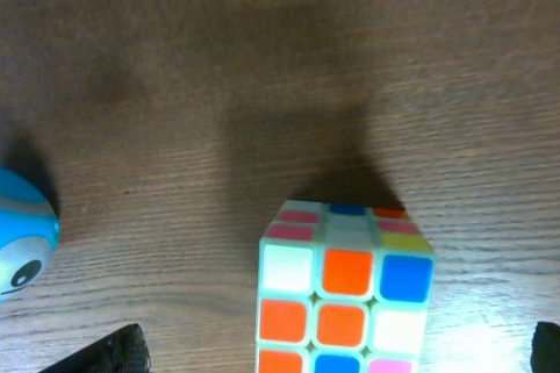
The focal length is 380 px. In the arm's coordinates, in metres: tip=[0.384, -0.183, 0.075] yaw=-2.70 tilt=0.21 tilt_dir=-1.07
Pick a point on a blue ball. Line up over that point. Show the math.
Blue ball: pixel (9, 219)
Spot straight below the gripper: (331, 297)
Gap right in the image ≈ -0.121 m
Gap up in the image ≈ 0.020 m
Image right, in the arm's axes = (cos(yaw), sin(yaw)) = (cos(-2.70), sin(-2.70)) = (-0.904, -0.427)
Image up, in the arm's axes = (-sin(yaw), cos(yaw)) = (0.427, -0.904)
Move = gap right × image right + gap up × image up = -0.121 × (-0.904, -0.427) + 0.020 × (0.427, -0.904) = (0.118, 0.034) m
Goal = tip + move = (0.384, -0.183) + (0.118, 0.034) = (0.502, -0.149) m
Distance to move = √(0.118² + 0.034²) = 0.123 m
Already lined up (within 0.02 m)? 0.123 ≥ 0.02, so no
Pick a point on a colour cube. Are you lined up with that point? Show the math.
Colour cube: pixel (345, 253)
Spot straight below the gripper: (331, 297)
Gap right in the image ≈ 0.005 m
Gap up in the image ≈ 0.015 m
Image right, in the arm's axes = (cos(yaw), sin(yaw)) = (cos(-2.70), sin(-2.70)) = (-0.904, -0.427)
Image up, in the arm's axes = (-sin(yaw), cos(yaw)) = (0.427, -0.904)
Move = gap right × image right + gap up × image up = 0.005 × (-0.904, -0.427) + 0.015 × (0.427, -0.904) = (0.002, -0.016) m
Goal = tip + move = (0.384, -0.183) + (0.002, -0.016) = (0.386, -0.199) m
Distance to move = √(0.002² + (-0.016)²) = 0.016 m
Lined up (within 0.02 m)? 0.016 < 0.02, so yes
